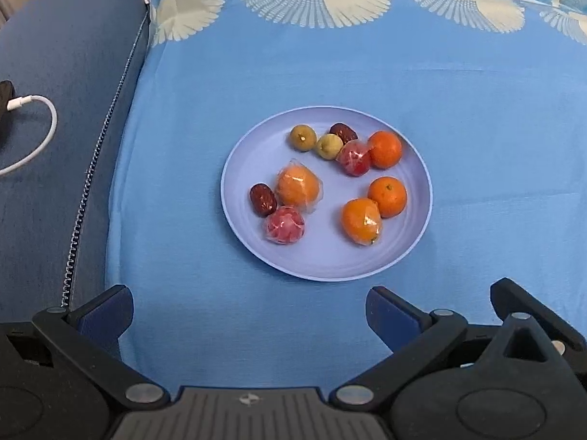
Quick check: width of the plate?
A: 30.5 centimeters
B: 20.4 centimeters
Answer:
B
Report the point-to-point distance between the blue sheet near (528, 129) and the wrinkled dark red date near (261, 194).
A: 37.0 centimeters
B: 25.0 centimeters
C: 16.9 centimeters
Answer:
A
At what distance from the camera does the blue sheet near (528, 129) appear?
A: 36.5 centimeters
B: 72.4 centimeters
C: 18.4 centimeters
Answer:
A
